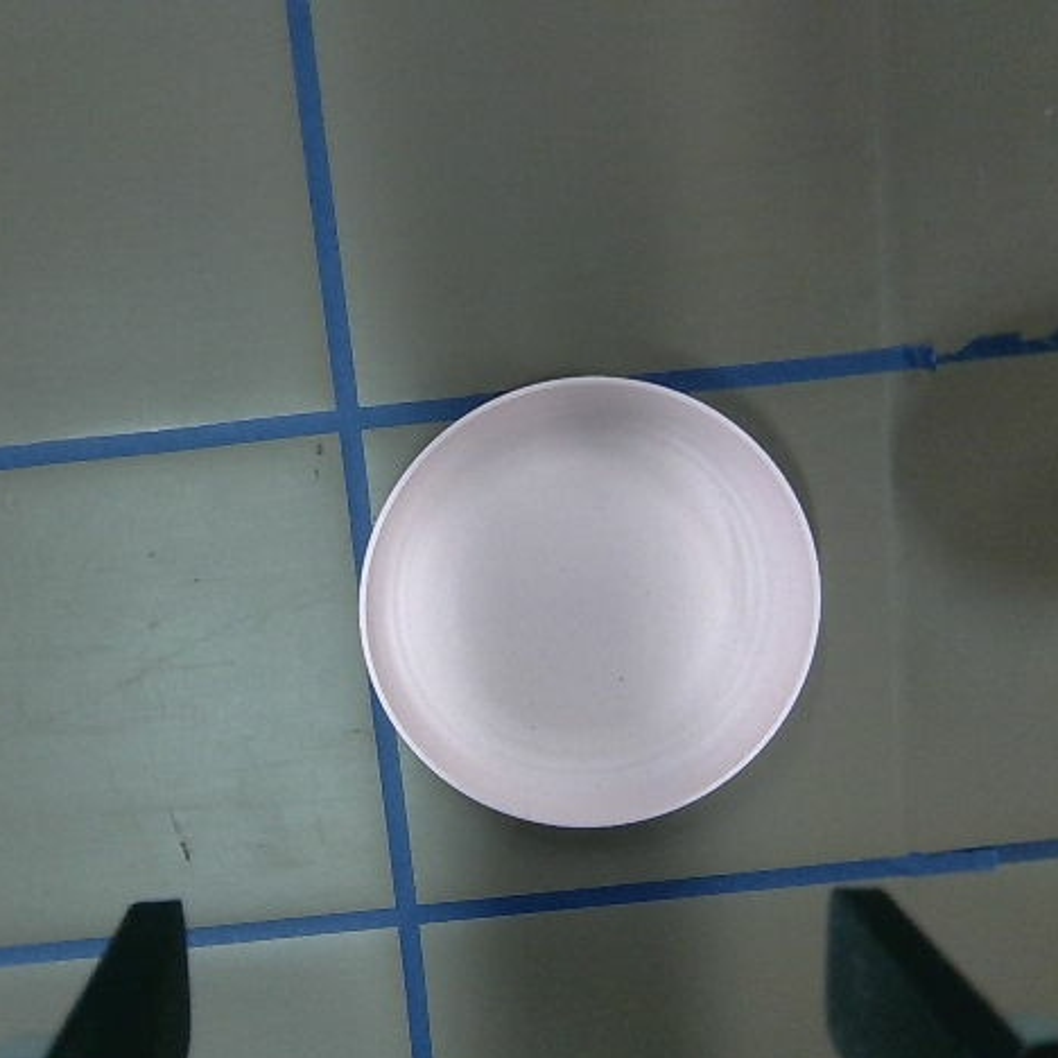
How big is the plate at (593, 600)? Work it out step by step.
Real size ≈ 20.1 cm
Opposite edges: (360, 603), (819, 603)
Size in the image = 819 - 360 = 459 px
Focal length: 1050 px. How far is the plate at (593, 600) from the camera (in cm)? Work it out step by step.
Distance = focal length · real size / size in the image = 1050 · 20.1 / 459 = 46.0 cm
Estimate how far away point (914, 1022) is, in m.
0.121
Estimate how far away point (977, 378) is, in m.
0.462
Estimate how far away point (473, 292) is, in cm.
46.0
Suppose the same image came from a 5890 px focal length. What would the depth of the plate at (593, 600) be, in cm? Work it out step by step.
Distance = focal length · real size / size in the image = 5890 · 20.1 / 459 = 257.9 cm
